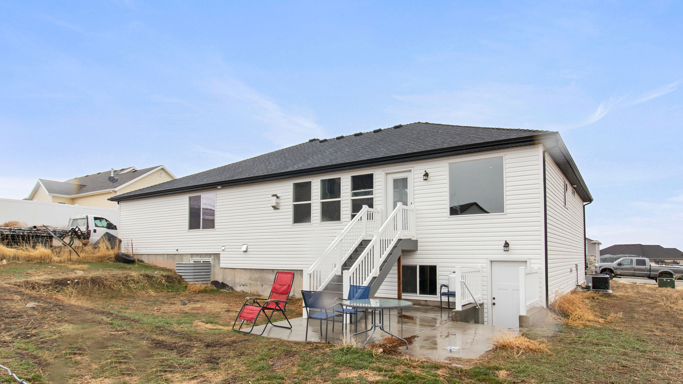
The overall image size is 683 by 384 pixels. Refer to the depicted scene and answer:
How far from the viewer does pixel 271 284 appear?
1402 centimetres

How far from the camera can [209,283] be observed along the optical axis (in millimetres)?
15521

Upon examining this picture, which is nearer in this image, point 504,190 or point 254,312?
point 254,312

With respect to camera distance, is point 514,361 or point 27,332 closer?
point 514,361

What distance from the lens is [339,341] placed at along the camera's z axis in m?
6.66

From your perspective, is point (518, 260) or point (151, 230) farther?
point (151, 230)

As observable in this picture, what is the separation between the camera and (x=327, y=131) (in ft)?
59.6

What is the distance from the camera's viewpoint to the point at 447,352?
5923mm

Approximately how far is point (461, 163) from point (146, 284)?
35.5 feet

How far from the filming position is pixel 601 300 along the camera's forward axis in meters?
13.6

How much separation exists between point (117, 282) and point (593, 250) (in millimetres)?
44014

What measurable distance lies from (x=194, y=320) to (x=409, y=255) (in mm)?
5683

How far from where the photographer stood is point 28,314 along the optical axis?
7.75m

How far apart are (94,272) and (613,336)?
14.5 m

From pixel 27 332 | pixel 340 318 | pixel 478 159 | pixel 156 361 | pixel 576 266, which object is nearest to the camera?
pixel 156 361

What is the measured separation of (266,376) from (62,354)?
93.6 inches

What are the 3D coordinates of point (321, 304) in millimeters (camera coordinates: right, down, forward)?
(-351, 1973, 7144)

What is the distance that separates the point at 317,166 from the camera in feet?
42.2

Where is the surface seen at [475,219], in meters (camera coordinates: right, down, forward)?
(3.38, 0.71, 10.28)

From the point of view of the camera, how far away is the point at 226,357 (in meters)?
5.66

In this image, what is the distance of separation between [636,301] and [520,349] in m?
10.5

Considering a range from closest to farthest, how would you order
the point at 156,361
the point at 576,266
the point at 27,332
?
the point at 156,361 → the point at 27,332 → the point at 576,266

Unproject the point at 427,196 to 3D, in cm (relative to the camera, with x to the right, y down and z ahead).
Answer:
(234, 12, 1110)
